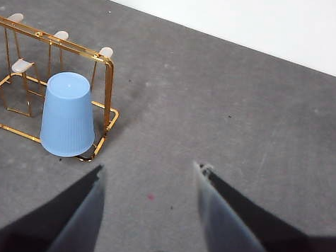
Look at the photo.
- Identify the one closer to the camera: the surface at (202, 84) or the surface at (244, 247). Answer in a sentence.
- The surface at (244, 247) is closest.
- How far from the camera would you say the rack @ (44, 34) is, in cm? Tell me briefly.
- Close to 43.7 cm.
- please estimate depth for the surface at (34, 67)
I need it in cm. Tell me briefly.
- 63.2 cm.
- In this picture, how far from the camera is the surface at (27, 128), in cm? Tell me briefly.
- 53.8 cm.
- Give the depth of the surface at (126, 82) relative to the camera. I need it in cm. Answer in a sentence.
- I'd say 66.6 cm.
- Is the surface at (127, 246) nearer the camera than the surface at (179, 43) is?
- Yes.
